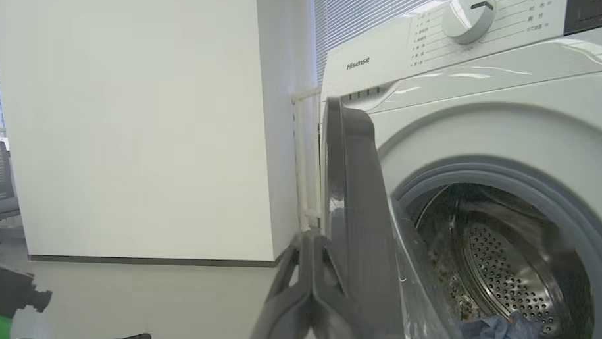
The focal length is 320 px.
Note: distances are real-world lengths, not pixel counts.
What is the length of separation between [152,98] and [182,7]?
16.84 inches

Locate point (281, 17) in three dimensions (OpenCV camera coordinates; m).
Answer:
(-0.090, -0.719, 1.560)

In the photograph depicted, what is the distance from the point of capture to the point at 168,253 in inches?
65.31

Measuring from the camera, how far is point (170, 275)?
1.545 m

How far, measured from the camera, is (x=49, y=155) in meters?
1.713

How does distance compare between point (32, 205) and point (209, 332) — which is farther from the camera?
point (32, 205)

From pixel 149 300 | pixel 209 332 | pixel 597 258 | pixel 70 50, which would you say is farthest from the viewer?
pixel 70 50

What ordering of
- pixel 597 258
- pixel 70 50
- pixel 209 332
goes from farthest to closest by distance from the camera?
pixel 70 50
pixel 209 332
pixel 597 258

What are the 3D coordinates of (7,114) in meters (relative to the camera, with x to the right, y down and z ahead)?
(-1.618, -0.304, 1.730)

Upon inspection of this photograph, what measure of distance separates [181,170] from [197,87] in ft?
1.321

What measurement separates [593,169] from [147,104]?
164.0 cm

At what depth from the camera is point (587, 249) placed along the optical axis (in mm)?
286

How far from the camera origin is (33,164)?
1.747 metres

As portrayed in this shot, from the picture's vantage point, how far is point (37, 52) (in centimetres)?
161.9

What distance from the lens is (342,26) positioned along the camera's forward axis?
4.979ft

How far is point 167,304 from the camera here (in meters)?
1.257

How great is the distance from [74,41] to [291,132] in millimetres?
1152

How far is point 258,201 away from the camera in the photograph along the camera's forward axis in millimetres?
1529

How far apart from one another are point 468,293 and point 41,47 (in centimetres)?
209.6

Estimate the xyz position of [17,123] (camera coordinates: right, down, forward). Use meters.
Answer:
(-1.556, -0.255, 1.724)

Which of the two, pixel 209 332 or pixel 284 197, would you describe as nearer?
pixel 209 332

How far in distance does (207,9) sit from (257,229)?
101.0 cm
